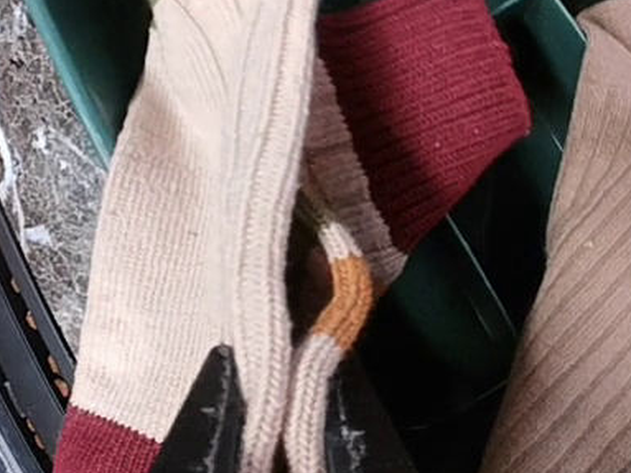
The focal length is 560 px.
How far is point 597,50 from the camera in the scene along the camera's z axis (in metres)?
0.13

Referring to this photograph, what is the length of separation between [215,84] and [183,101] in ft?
0.04

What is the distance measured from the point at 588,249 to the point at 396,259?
4.7 cm

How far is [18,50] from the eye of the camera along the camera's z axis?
22.4cm

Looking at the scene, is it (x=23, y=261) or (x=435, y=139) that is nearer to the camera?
(x=435, y=139)

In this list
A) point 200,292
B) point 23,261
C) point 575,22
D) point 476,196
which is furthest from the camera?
point 23,261

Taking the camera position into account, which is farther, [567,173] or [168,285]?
[567,173]

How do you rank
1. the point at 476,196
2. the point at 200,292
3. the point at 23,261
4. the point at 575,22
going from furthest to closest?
1. the point at 23,261
2. the point at 476,196
3. the point at 575,22
4. the point at 200,292

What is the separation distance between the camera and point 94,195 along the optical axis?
221 mm

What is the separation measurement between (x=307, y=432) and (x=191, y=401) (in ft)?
0.05

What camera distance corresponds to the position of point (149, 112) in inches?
4.99

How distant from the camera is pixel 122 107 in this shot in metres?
0.14

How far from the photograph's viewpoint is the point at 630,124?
0.421 feet

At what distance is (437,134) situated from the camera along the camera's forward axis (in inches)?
4.73

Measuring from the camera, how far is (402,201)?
0.415 ft

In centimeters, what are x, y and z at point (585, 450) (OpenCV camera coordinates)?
(5.7, 4.6, 10.5)

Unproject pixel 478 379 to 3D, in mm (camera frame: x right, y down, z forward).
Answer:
(60, 53, 199)

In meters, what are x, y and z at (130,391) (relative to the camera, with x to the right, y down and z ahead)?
(-0.039, 0.034, 0.114)

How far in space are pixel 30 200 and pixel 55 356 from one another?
0.07m

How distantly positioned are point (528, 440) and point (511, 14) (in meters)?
0.11

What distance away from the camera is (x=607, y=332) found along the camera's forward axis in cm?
11.6

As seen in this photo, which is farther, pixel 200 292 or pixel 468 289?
pixel 468 289

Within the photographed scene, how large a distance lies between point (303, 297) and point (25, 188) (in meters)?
0.19
